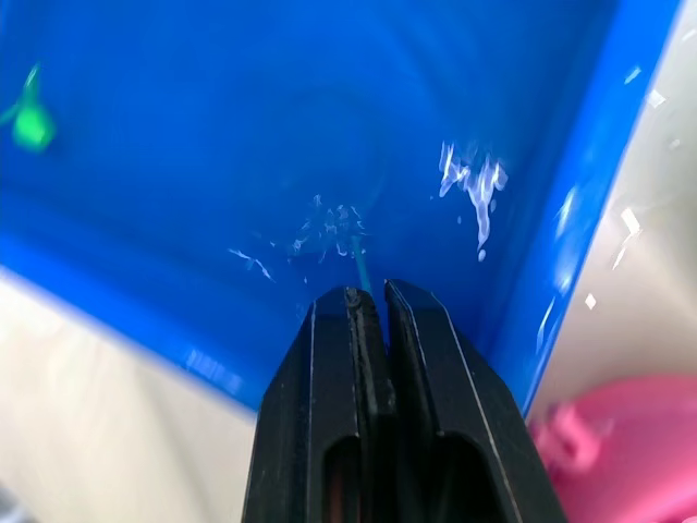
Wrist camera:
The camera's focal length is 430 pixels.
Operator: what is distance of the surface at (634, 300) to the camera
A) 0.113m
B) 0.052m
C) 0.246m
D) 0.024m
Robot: A
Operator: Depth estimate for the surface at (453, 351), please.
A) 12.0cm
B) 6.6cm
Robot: B
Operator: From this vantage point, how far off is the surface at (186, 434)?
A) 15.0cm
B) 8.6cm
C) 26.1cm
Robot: A
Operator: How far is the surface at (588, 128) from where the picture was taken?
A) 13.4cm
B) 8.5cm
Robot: B
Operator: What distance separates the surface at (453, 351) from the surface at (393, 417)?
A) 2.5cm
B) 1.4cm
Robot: B
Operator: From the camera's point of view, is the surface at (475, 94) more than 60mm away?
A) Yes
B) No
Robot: A
